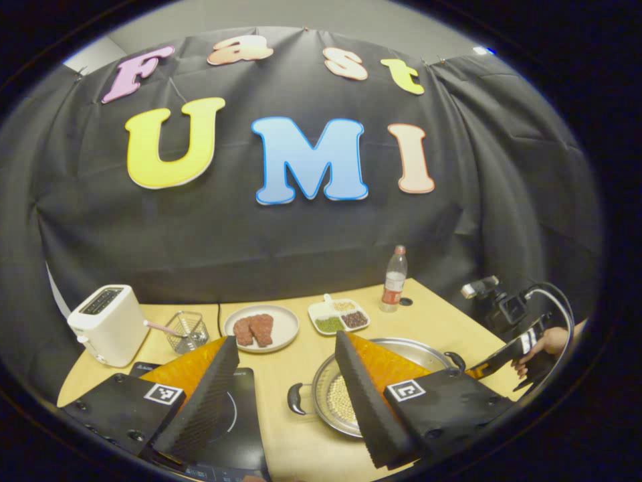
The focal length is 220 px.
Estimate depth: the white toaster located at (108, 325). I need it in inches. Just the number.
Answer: 10.3
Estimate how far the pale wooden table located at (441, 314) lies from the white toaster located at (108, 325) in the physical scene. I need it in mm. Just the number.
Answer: 932
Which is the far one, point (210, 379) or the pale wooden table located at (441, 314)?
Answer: pale wooden table located at (441, 314)
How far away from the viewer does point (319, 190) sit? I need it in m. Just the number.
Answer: 0.659
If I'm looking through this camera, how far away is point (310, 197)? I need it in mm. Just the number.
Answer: 658
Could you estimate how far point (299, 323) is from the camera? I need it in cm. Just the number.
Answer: 59.3
